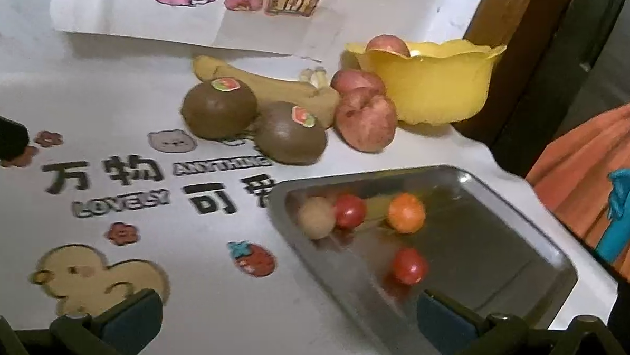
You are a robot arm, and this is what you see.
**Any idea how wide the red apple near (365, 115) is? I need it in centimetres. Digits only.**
6.1

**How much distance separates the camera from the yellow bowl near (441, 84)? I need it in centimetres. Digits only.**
41.9

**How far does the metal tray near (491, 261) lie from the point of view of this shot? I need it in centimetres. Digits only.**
31.8

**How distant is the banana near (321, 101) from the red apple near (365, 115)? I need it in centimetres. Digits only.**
5.1

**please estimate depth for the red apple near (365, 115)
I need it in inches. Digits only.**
14.4

